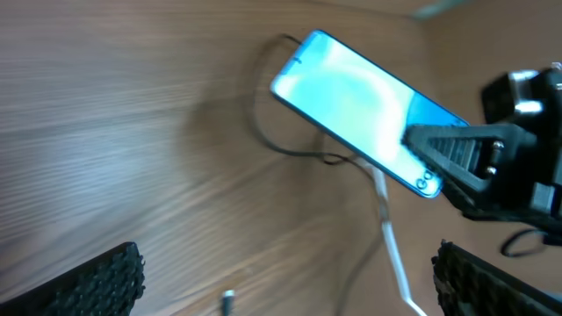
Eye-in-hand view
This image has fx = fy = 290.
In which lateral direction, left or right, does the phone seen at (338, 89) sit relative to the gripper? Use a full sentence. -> The lateral correction needed for the phone is to the right.
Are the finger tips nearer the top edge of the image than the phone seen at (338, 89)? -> No.
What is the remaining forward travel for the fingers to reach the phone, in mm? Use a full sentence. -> The phone lies ahead of the gripper tips, along the gripper axis, by 171 mm.
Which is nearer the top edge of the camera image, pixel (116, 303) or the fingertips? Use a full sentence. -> The fingertips are nearer the top of the camera image than pixel (116, 303).
